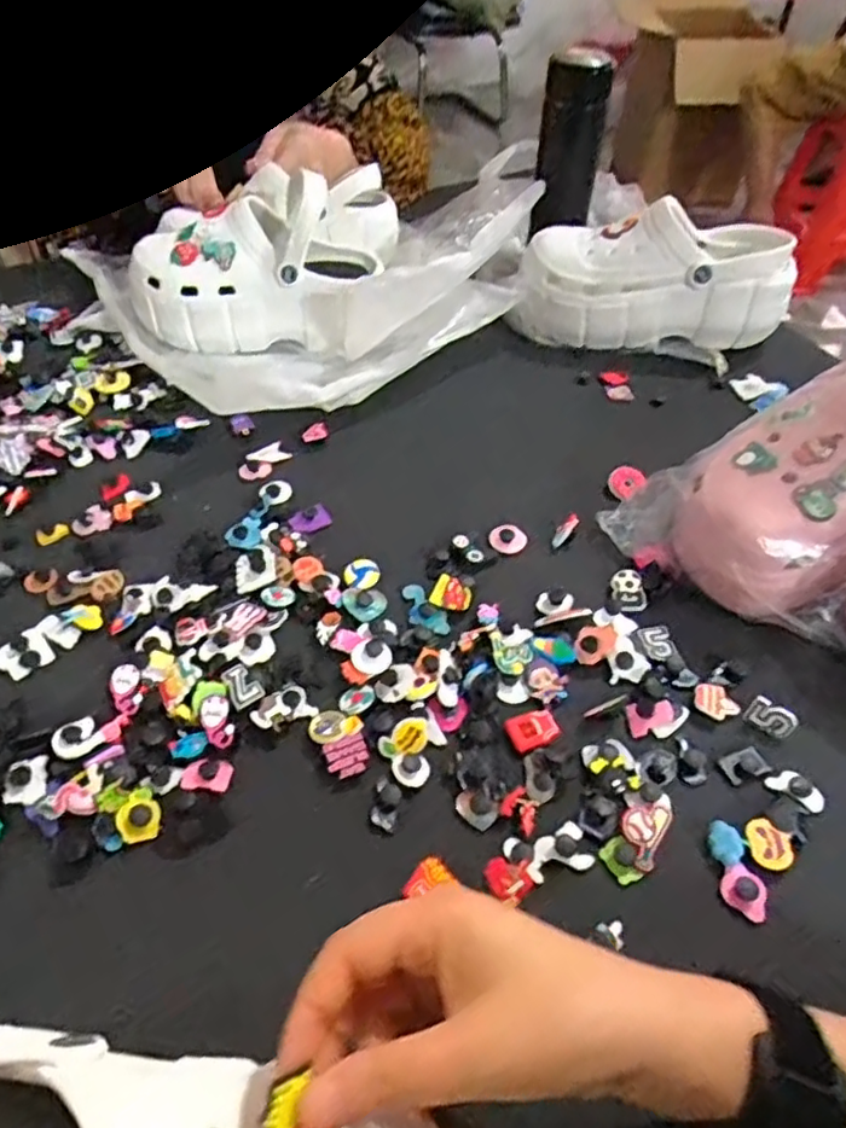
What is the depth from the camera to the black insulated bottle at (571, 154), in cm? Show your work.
Edges: (584, 47), (561, 225)
True size parallel to the image plane ~ 18.2 cm
Size in the image = sqrt((584 - 561)**2 + (225 - 47)**2) = 179 px
Focal length ~ 720 px
Depth = focal length * true size / size in the image = 720 * 18.2 / 179 = 73.2 cm
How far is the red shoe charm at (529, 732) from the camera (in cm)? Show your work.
Edges: (508, 740), (556, 721)
True size parallel to the image plane ~ 3.0 cm
Size in the image = sqrt((556 - 508)**2 + (740 - 721)**2) = 52 px
Depth = focal length * true size / size in the image = 720 * 3.0 / 52 = 41.5 cm
